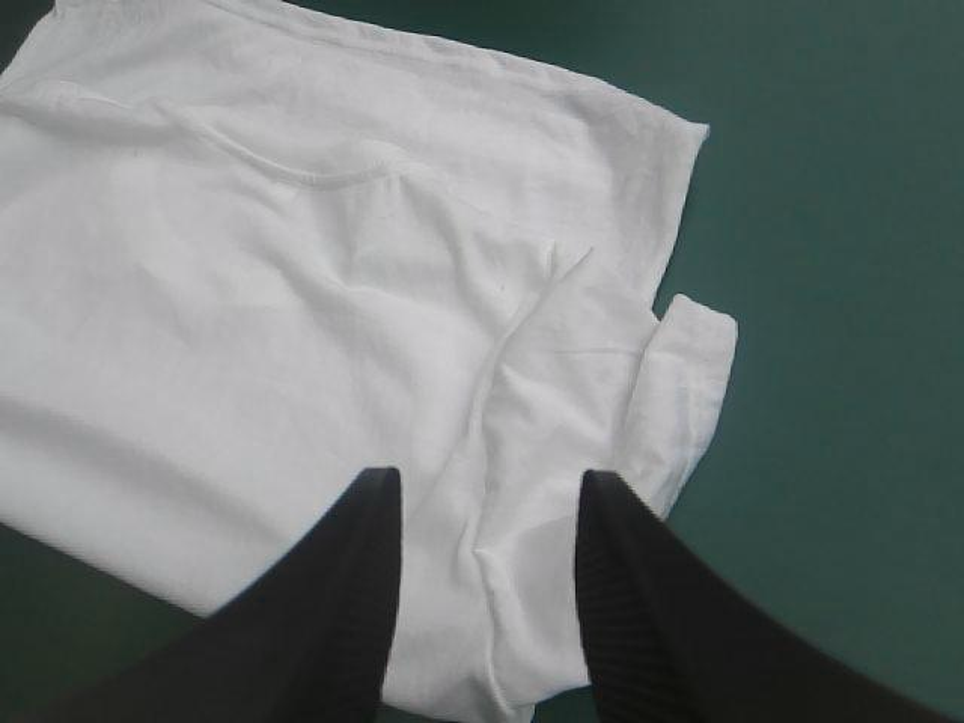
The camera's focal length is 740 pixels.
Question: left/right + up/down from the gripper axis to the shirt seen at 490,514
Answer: Move the gripper 0.3 cm to the right and 12.3 cm down.

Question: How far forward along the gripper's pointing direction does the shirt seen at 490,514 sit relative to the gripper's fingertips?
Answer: The shirt seen at 490,514 is 17.8 cm ahead.

